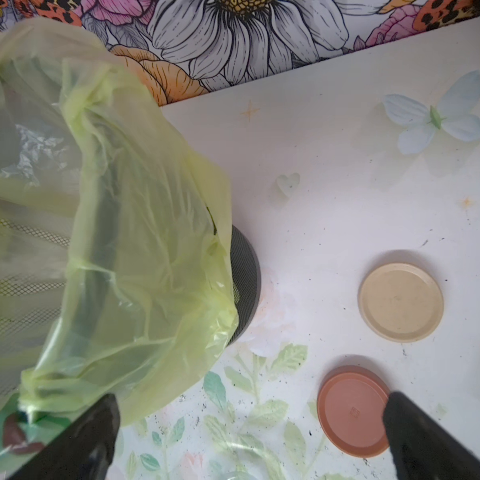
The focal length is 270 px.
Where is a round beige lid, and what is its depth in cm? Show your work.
Position in the image: (401, 295)
Edge pixels: (384, 336), (418, 268)
Size in the image = √((418 − 384)² + (336 − 268)²) = 76 px
True size ≈ 7.8 cm
Distance = focal length × true size ÷ size in the image = 270 × 7.8 ÷ 76 = 27.7 cm
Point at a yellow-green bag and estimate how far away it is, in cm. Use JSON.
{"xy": [51, 145], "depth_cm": 21.3}
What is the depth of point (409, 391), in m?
0.291
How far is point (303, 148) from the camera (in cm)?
38.1
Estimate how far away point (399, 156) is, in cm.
33.3
